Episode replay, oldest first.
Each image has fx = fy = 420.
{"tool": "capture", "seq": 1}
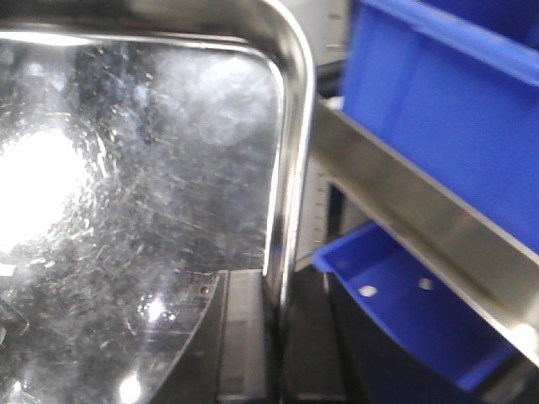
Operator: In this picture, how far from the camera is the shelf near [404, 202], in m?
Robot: 0.478 metres
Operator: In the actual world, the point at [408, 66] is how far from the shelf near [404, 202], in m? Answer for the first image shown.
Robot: 0.152 metres
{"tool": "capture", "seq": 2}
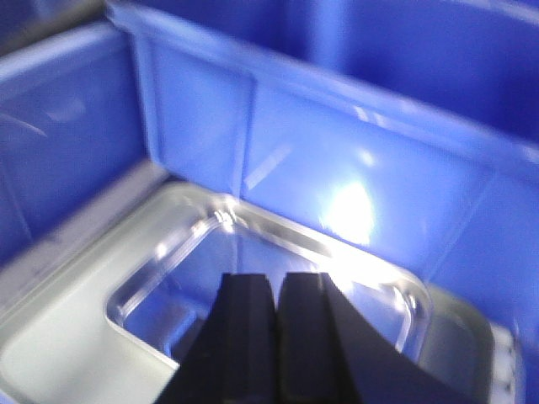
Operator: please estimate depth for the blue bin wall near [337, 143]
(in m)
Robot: 0.327 metres
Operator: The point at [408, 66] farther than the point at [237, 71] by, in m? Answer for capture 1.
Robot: 0.272 metres
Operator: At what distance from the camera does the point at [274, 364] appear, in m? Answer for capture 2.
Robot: 0.078 metres
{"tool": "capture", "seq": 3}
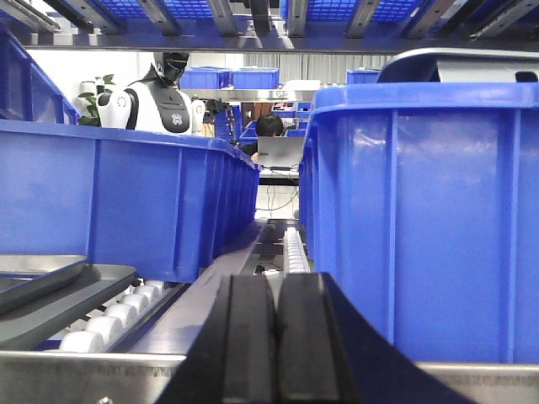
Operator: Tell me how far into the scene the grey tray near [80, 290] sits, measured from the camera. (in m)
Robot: 0.407 metres
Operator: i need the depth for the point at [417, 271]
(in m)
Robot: 0.242 metres
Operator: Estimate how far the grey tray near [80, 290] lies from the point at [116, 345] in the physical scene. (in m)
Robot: 0.116 metres
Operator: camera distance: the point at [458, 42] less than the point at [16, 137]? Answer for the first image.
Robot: nope
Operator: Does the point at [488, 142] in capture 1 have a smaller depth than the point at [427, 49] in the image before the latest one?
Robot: yep
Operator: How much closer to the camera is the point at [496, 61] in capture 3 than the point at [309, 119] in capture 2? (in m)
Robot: 0.051 metres
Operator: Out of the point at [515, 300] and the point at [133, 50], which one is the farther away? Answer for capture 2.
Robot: the point at [133, 50]
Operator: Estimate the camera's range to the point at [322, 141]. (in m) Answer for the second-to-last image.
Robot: 0.334 metres
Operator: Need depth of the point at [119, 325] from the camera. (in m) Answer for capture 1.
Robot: 0.152 metres
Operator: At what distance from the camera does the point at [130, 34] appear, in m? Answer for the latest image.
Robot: 0.980 metres
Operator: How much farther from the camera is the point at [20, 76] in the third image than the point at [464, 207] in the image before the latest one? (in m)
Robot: 0.506 metres
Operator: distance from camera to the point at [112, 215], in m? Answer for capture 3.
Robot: 0.484 metres
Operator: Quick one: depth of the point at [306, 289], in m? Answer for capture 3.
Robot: 0.101 metres
